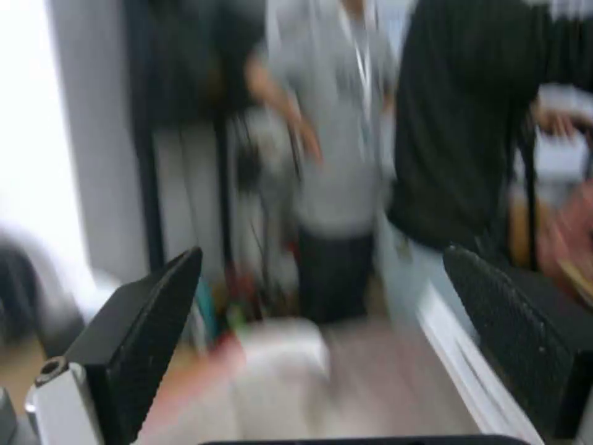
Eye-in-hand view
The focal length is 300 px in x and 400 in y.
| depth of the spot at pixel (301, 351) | 332 millimetres |
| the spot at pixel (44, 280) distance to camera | 782 millimetres |
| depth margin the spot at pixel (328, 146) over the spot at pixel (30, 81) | 498 millimetres |
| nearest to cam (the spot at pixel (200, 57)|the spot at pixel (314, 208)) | The spot at pixel (200, 57) |
